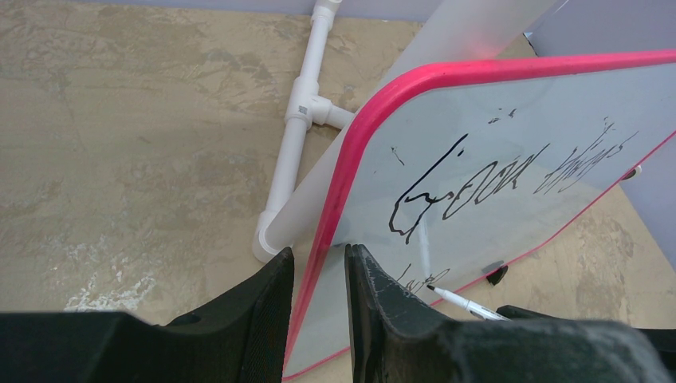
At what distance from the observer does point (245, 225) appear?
1.176ft

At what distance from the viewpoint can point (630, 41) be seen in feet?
2.23

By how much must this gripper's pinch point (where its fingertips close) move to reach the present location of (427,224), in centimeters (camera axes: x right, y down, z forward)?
(5.3, -0.8, 3.5)

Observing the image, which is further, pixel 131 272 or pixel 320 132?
pixel 320 132

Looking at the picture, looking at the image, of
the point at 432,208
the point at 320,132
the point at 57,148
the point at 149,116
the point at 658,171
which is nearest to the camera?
the point at 432,208

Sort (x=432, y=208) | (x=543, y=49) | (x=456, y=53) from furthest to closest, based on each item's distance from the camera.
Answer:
(x=543, y=49)
(x=432, y=208)
(x=456, y=53)

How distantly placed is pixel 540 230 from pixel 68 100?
500 millimetres

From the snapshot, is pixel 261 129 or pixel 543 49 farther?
pixel 543 49

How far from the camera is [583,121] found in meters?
0.17

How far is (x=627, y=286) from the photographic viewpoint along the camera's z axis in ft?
1.88

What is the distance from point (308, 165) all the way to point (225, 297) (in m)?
0.34

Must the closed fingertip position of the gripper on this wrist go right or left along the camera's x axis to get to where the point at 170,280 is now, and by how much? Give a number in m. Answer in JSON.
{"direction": "left", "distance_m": 0.150}

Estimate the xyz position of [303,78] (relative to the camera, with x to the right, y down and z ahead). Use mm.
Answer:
(-51, -147, 432)

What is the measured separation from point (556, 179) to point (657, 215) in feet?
2.18

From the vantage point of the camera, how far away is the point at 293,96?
421 millimetres

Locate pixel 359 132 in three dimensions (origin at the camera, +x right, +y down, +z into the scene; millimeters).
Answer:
(5, -18, 100)

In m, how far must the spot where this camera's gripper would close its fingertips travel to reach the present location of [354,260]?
0.03

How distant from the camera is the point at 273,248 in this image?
1.051ft

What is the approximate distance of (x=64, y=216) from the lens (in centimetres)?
29.8

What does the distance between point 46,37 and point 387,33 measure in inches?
18.31

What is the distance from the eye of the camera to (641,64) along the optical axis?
151mm

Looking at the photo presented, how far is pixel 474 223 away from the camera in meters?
0.22

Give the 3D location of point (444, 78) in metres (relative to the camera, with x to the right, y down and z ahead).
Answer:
(0.029, -0.033, 0.098)

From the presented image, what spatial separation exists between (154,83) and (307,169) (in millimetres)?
197

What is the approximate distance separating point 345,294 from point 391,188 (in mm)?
91

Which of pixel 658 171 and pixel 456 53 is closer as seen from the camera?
pixel 456 53

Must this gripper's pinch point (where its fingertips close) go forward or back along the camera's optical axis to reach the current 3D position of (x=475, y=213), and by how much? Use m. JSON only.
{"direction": "forward", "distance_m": 0.060}
